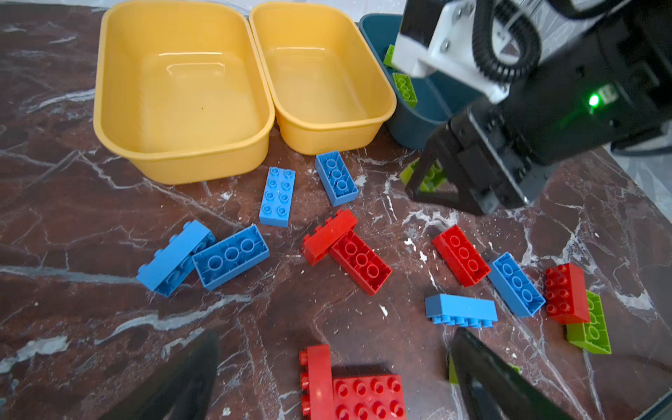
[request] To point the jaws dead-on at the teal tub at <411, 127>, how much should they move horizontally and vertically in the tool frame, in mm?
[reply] right 111, then up 35
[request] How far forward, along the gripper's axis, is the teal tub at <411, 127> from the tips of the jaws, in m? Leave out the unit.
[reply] 0.280
